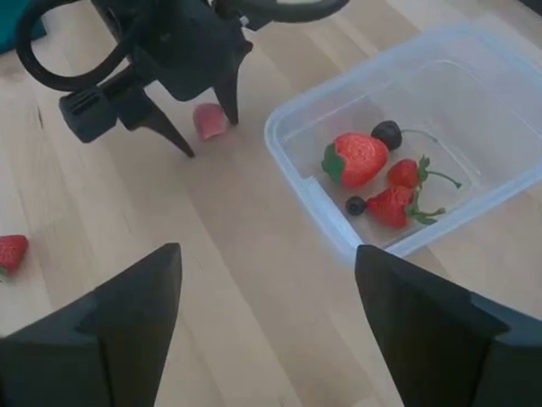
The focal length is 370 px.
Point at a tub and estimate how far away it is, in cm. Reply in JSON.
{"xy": [513, 103], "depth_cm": 25.2}
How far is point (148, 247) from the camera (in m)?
0.31
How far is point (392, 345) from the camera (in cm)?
8.7
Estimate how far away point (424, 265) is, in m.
0.28
